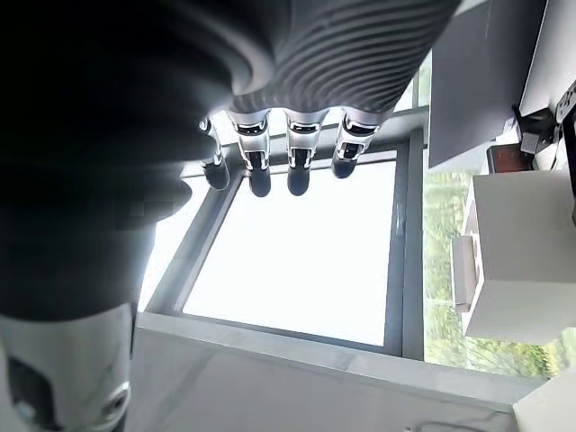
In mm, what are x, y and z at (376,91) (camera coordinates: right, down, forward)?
(29, -40, 80)

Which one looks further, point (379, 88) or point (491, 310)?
point (491, 310)

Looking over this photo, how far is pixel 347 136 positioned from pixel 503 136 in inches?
31.65

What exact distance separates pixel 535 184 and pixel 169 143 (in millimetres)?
587

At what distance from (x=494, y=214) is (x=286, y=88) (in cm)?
49.8

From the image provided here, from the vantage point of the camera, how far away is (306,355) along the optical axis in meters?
0.744

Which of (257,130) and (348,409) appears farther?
(348,409)

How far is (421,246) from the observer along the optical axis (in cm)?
113.5

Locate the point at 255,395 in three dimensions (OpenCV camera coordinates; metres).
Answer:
(-0.046, 0.409, 0.720)

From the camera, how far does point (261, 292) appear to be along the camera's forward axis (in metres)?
1.332

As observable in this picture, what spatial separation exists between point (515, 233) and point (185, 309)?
130.2 centimetres

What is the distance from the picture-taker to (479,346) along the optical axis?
69.9cm

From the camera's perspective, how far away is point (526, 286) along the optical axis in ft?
1.280

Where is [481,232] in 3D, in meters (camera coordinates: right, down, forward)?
(0.320, -0.002, 0.436)

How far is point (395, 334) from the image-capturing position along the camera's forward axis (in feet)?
3.233

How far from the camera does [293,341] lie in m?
0.782

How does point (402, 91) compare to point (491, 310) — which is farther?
point (491, 310)

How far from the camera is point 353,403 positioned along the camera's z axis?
2.102ft

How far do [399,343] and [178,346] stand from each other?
72.3 centimetres

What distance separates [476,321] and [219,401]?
2.037 feet

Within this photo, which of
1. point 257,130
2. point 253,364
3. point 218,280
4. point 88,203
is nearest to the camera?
point 88,203

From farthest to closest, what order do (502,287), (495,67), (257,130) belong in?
(495,67) > (502,287) > (257,130)

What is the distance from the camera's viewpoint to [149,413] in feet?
2.547
